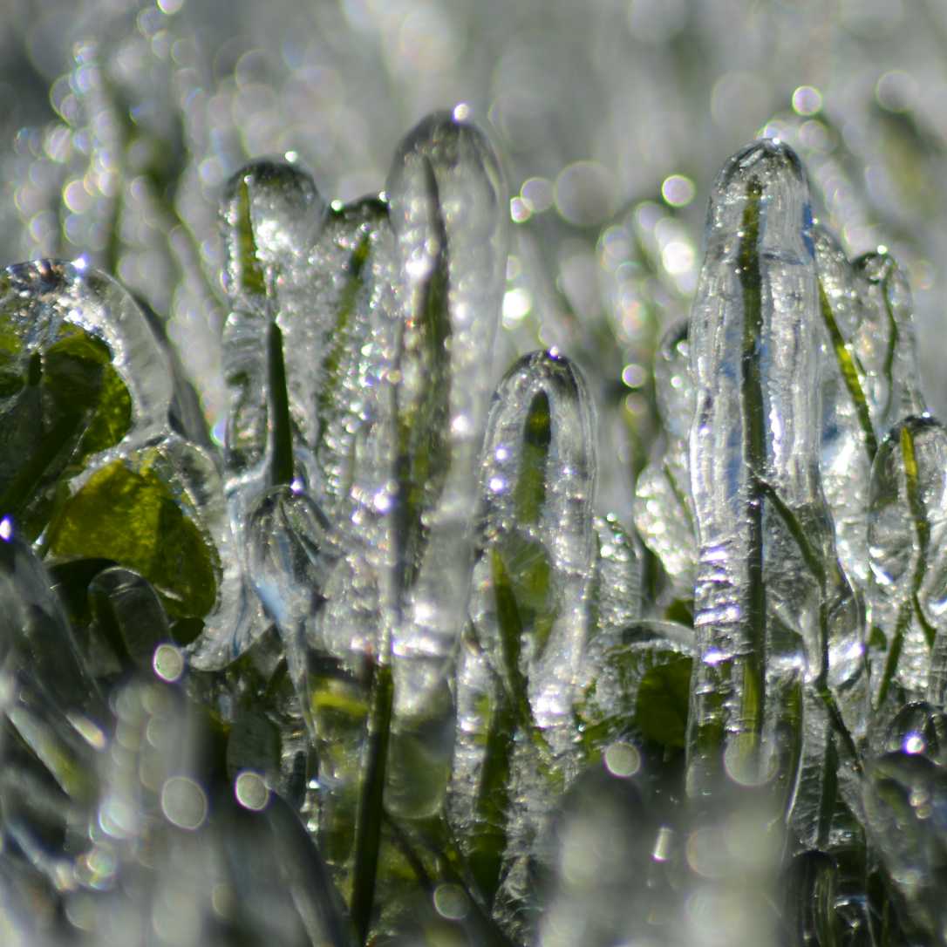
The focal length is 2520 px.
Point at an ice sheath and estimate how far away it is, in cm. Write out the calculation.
Pixel: (757, 482)
Opposite edges: (757, 783), (762, 141)
Apparent size = √((762 − 757)² + (783 − 141)²) = 642 px
Actual size ≈ 4.6 cm
Depth = focal length × actual size / apparent size = 2520 × 4.6 / 642 = 18.1 cm
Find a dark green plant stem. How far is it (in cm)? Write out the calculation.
Pixel: (753, 467)
Opposite edges: (753, 181), (753, 748)
Apparent size = 748 − 181 = 567 px
Actual size ≈ 4.0 cm
Depth = focal length × actual size / apparent size = 2520 × 4.0 / 567 = 17.8 cm
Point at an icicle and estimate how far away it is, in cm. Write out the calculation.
Pixel: (436, 425)
Opposite edges: (416, 817), (456, 109)
Apparent size = √((456 − 416)² + (817 − 109)²) = 709 px
Actual size ≈ 4.9 cm
Depth = focal length × actual size / apparent size = 2520 × 4.9 / 709 = 17.4 cm
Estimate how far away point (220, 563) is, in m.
0.20
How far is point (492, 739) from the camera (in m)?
0.19
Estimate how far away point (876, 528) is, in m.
0.20
